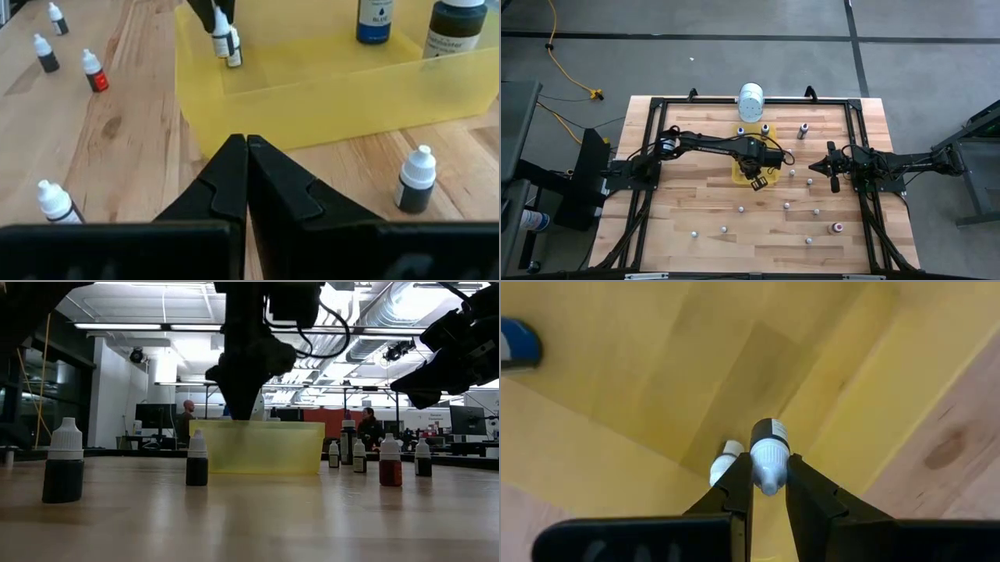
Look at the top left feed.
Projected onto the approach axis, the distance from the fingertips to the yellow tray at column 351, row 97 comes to 13.5 centimeters.
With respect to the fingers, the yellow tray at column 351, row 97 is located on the right.
